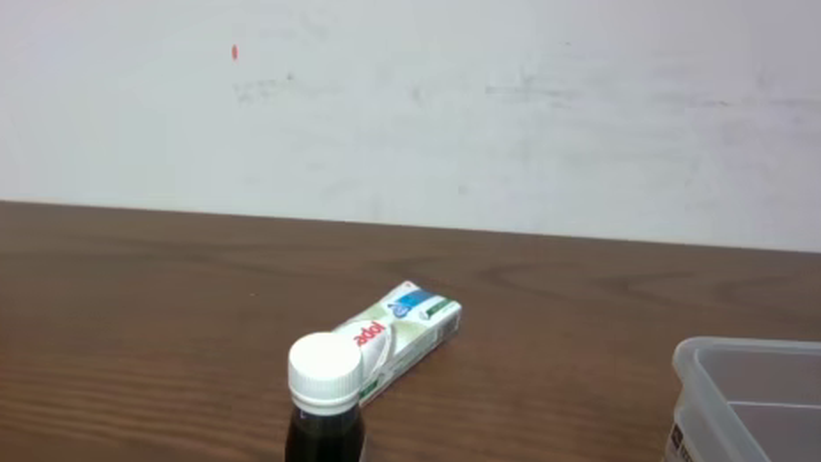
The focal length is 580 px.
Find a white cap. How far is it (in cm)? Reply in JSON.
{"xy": [322, 354], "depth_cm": 23.1}
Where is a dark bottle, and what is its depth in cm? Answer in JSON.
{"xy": [328, 427], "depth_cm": 23.4}
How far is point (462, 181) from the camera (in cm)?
58.5
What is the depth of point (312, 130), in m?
0.58
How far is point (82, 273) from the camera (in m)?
0.52
